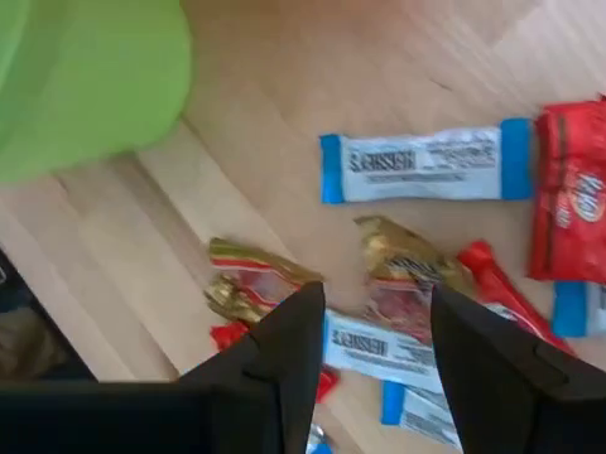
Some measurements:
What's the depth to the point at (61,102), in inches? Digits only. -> 6.4
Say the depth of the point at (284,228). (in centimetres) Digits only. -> 22.9
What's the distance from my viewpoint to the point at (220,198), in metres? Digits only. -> 0.244
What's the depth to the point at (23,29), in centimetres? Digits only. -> 13.7
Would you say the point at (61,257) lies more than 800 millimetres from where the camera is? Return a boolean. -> false
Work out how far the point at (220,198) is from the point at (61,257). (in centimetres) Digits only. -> 16.6
